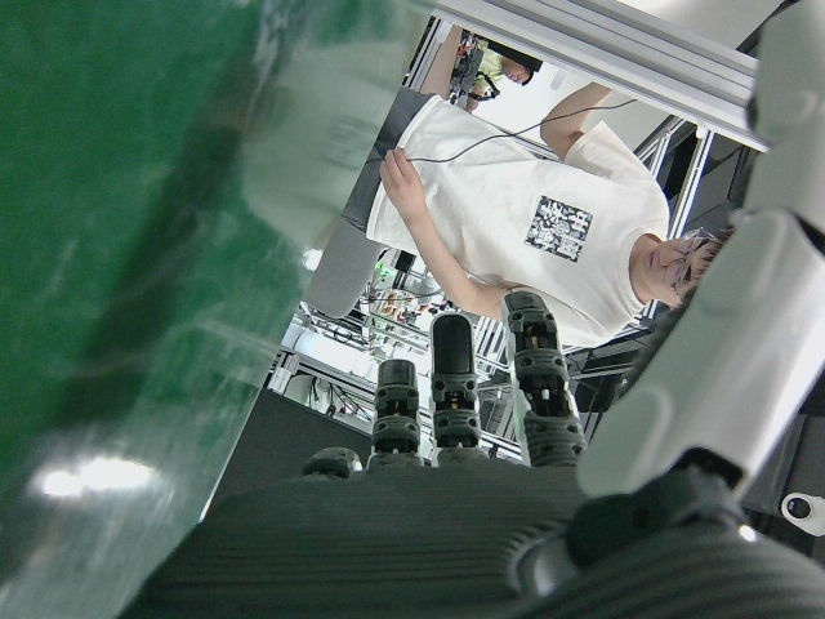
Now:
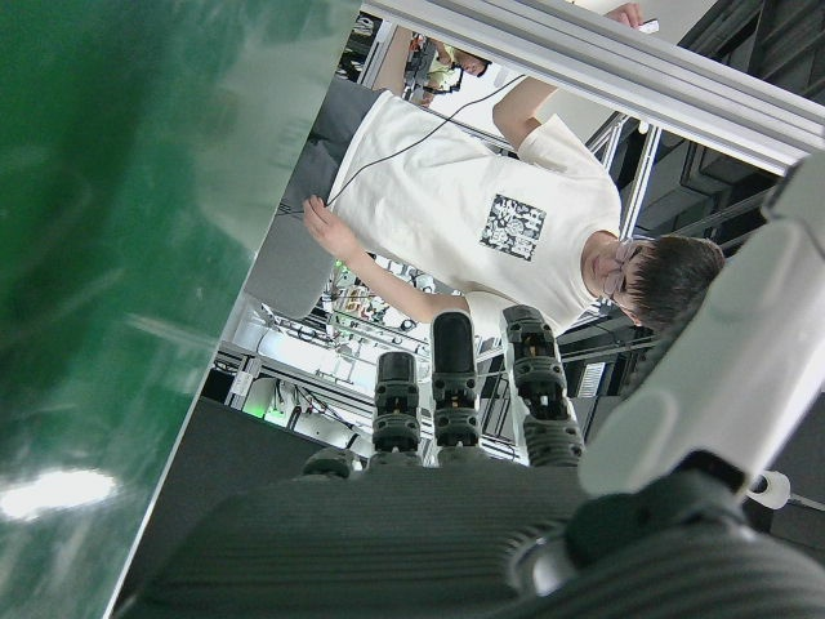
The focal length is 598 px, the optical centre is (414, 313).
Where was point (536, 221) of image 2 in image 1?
[583, 222]
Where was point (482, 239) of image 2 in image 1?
[528, 238]
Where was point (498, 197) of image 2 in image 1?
[544, 199]
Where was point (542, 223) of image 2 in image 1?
[588, 225]
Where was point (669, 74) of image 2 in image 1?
[721, 75]
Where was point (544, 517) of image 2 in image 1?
on the gripper
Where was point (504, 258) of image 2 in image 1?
[549, 258]
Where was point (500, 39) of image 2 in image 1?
[553, 39]
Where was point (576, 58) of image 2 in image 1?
[628, 59]
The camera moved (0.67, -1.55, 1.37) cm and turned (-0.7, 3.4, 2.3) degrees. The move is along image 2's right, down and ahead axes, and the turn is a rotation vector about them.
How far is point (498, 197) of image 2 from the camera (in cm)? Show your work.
In image 1: (544, 199)
Lens distortion: small
Corrected for the turn = (544, 199) rotated by (0.7, -3.4, -2.3) degrees = (503, 188)
Shift in y = 188 − 197 = -9 px, too small to triangulate
Estimated depth ≈ 128.4 cm
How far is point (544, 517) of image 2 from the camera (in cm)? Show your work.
In image 1: it moves with the camera, so can't triangulate
Estimated depth ≈ 8.3 cm
